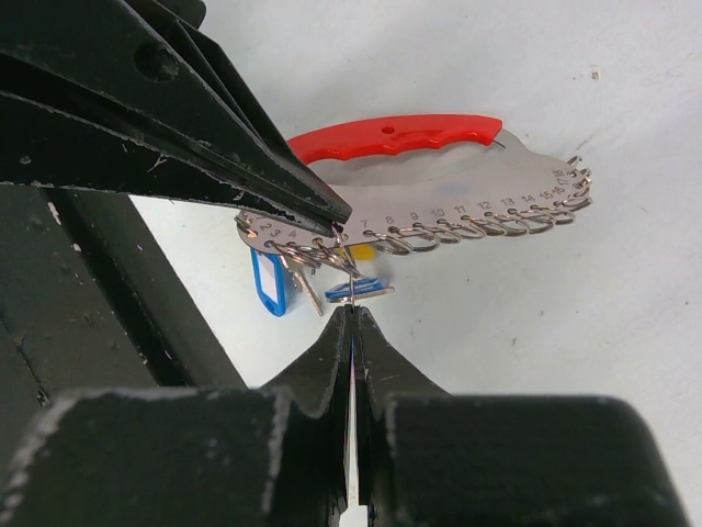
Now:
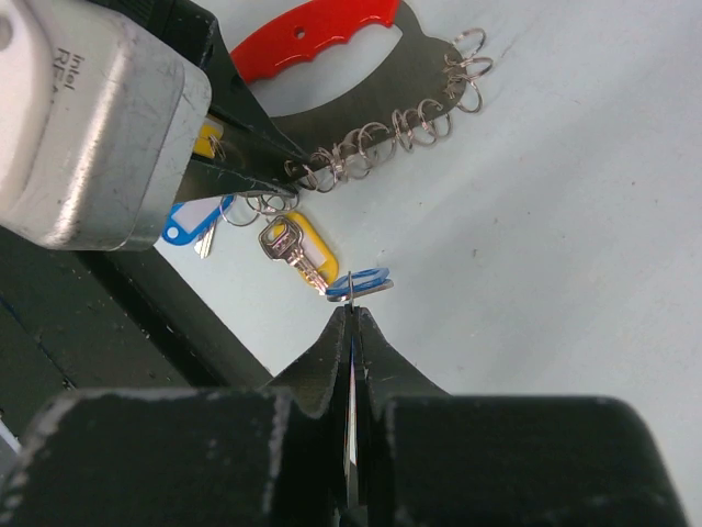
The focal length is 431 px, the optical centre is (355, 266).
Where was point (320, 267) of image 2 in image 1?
hidden
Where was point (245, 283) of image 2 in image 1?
[263, 324]
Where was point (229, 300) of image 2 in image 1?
[242, 338]
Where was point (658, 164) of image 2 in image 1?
out of view
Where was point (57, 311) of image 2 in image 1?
[48, 314]
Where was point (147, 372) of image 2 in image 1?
hidden
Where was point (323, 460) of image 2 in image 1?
on the gripper
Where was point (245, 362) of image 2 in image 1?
hidden
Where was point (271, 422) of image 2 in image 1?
on the gripper
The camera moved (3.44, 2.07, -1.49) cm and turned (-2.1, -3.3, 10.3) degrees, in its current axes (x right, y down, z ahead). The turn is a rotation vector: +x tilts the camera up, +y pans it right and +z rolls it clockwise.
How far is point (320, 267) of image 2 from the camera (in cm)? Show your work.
Same point in image 1: hidden, so can't triangulate
Depth by eye ≈ 24.8 cm
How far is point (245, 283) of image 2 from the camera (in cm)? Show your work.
Same point in image 1: (263, 324)
Lens distortion: small
Without the rotation = (263, 324) rotated by (2.1, 3.3, -10.3) degrees = (299, 321)
Parallax in x = 299 − 245 = 54 px
Pixels from centre = 299 − 355 = -56 px
Depth = (focal length × move right − pixels from centre × move ahead) / parallax = (431 × 3.44 − (-56) × (-1.49)) / 54 = (1482.64 − 83.44) / 54 = 1399.2 / 54 = 25.9 cm
